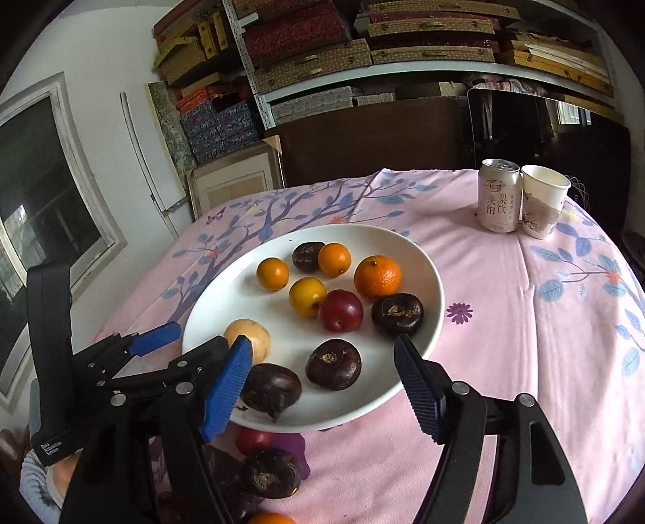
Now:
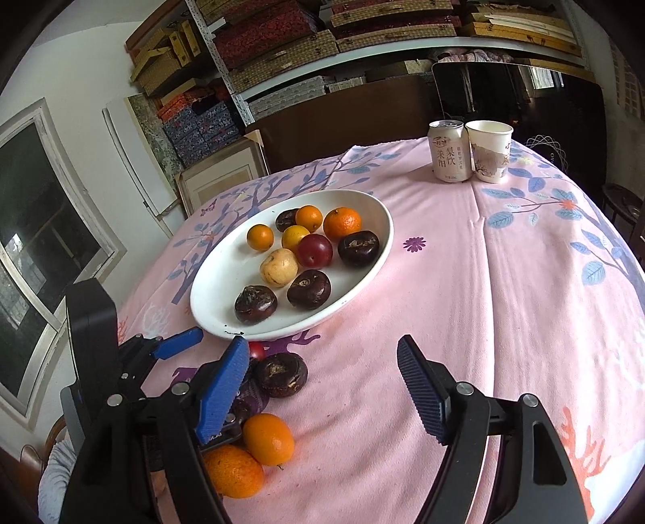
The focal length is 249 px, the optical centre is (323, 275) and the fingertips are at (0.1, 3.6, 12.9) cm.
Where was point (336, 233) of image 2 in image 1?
[371, 291]
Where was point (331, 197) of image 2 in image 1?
[363, 235]
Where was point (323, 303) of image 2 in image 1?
[350, 387]
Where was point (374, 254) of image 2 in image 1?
[417, 327]
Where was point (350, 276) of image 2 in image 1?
[384, 349]
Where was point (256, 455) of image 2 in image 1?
out of view
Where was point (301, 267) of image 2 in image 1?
[324, 331]
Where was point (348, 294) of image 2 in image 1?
[383, 380]
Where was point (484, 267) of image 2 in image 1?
[533, 352]
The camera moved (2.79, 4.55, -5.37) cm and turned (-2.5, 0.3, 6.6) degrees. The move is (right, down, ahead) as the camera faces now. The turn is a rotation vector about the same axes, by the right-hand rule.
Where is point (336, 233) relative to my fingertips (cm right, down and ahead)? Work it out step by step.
Match in image 1: (371, 291)
Lens distortion: small
Without the rotation = (371, 291) rotated by (2.5, -0.3, -6.6) degrees = (370, 275)
Disparity in y = 275 - 233 = 42 px
Pixels from centre = 275 - 275 = 0 px
Depth = (focal length * move down - pixels from centre * move ahead) / disparity = (249 * 4.55 - 0 * (-5.37)) / 42 = (1132.95 - 0) / 42 = 1132.95 / 42 = 27.0 cm
Right of the camera = (x - centre x) * depth / focal length = (336 - 323) * 27.0 / 249 = 1.4 cm
Down from the camera = (y - centre y) * depth / focal length = (233 - 275) * 27.0 / 249 = -4.6 cm
From the fingertips = (right, down, depth) - fingertips = (1.4, -4.6, 27.0) - (0.1, 3.6, 12.9) = (1.3, -8.2, 14.1) cm
If I closed now, would that point be between the fingertips? no
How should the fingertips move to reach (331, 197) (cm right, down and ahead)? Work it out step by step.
Match in image 1: (363, 235)
Lens distortion: small
Without the rotation = (363, 235) rotated by (2.5, -0.3, -6.6) degrees = (356, 220)
Disparity in x = 356 - 331 = 25 px
Pixels from centre = 356 - 323 = 33 px
Depth = (focal length * move right - pixels from centre * move ahead) / disparity = (249 * 2.79 - 33 * (-5.37)) / 25 = (694.71 - (-177.21)) / 25 = 871.92 / 25 = 34.9 cm
Right of the camera: about 1.0 cm
Down from the camera: about -11.2 cm
From the fingertips = (right, down, depth) - fingertips = (1.0, -11.2, 34.9) - (0.1, 3.6, 12.9) = (0.9, -14.8, 22.0) cm
If I closed now, would that point be between the fingertips? no
